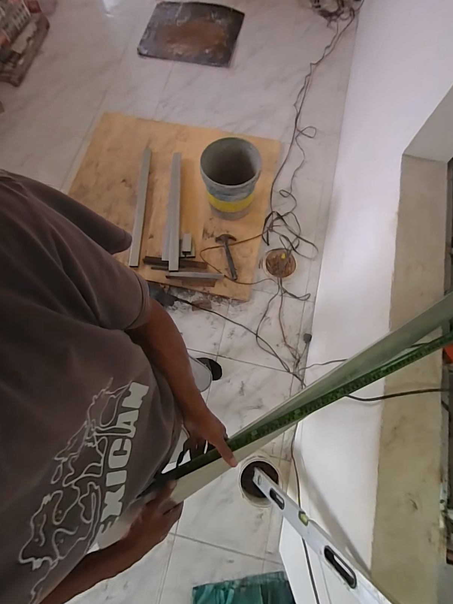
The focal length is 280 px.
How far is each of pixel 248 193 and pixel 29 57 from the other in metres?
1.967

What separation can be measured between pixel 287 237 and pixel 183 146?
0.893 meters

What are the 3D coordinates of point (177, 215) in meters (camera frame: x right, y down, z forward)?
(-0.285, -0.497, 1.624)

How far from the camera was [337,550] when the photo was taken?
2.155 ft

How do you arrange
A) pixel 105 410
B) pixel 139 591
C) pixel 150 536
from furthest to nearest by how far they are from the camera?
1. pixel 139 591
2. pixel 150 536
3. pixel 105 410

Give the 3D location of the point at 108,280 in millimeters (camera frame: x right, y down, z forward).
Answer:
(-127, -24, 303)

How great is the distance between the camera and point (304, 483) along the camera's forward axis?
1052mm

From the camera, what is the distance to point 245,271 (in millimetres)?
1535

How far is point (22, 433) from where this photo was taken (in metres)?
0.201

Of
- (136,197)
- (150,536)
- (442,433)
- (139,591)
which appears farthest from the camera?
(136,197)

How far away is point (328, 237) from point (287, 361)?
2.371 ft

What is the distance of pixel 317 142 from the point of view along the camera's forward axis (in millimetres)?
1745

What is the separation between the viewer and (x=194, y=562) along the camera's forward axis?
1168 millimetres

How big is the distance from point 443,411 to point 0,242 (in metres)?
0.909

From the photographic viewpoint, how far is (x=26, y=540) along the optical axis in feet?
0.777

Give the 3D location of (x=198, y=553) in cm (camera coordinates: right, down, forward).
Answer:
(-11.6, 105.4, 118.2)

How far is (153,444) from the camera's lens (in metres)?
0.419

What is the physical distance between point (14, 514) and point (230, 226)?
1.532 metres

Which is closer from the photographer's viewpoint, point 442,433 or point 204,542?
point 442,433

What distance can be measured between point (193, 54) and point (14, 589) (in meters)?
2.558

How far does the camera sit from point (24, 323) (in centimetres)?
19.5

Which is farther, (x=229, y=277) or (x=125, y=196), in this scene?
(x=125, y=196)

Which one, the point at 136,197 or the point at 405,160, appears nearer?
the point at 405,160
